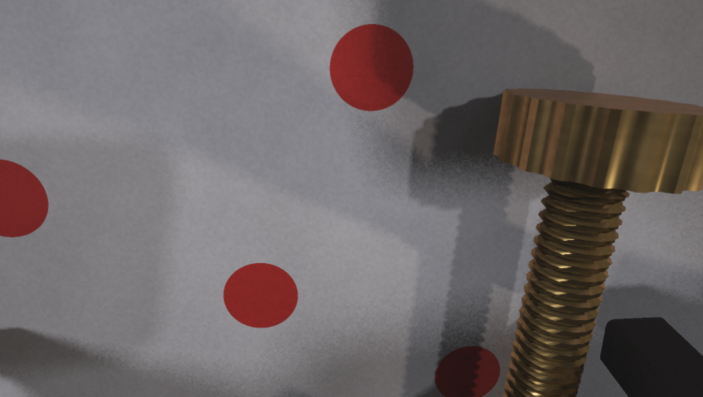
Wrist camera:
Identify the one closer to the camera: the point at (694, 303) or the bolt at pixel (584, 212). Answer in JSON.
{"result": "bolt at pixel (584, 212)"}

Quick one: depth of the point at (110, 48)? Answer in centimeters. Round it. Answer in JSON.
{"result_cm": 8}

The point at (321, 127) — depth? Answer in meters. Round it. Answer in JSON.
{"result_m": 0.08}

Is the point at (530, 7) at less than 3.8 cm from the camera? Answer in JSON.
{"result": false}

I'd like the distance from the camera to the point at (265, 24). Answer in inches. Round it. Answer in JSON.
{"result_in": 3}

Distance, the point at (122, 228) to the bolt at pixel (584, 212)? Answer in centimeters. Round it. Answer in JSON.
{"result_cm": 8}

